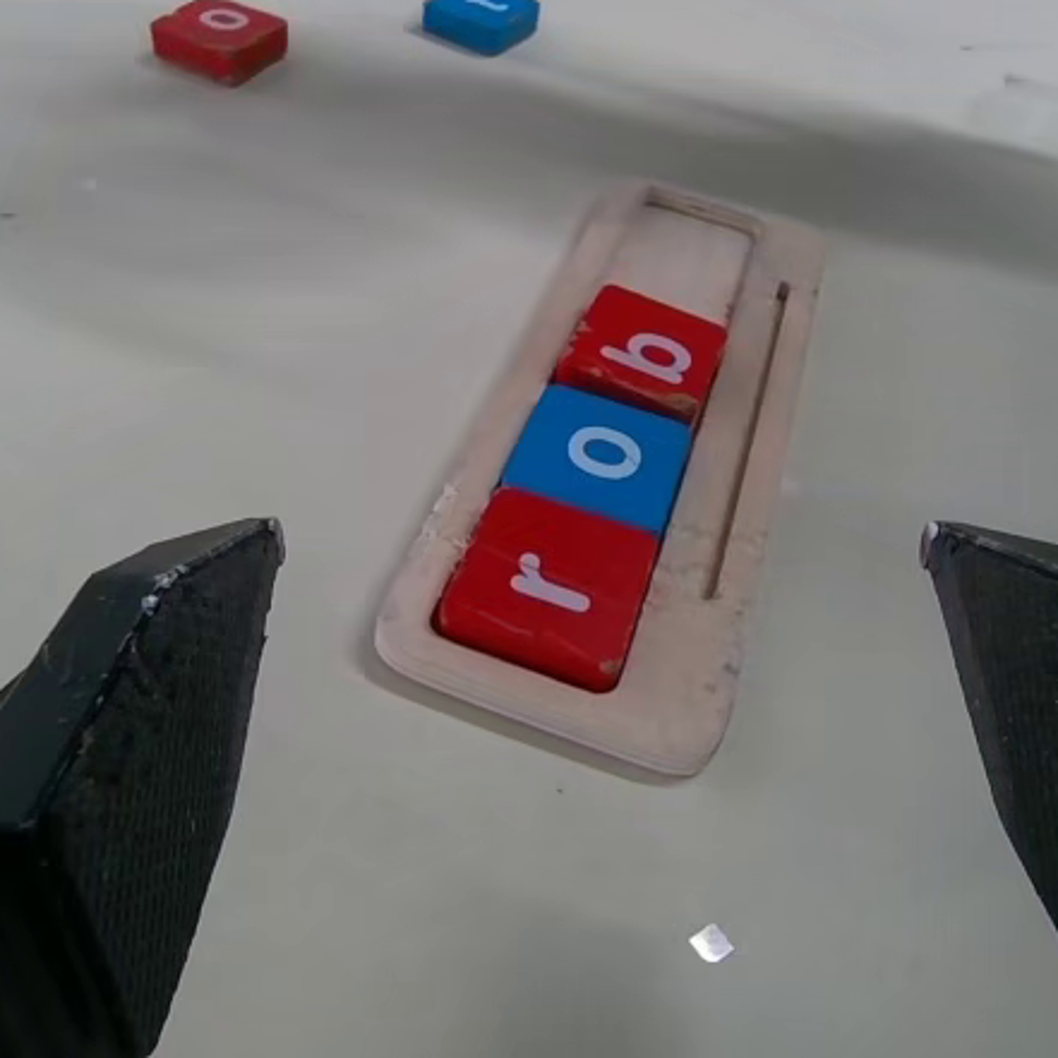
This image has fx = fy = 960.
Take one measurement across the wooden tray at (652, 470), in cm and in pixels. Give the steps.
Actual span ≈ 6.2 cm
Edges: (482, 407), (772, 515)
Apparent span = √((772 − 482)² + (515 − 407)²) = 309 px
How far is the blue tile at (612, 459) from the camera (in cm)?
18.6
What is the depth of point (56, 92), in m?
0.26
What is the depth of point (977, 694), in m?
0.09
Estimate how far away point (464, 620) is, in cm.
15.5
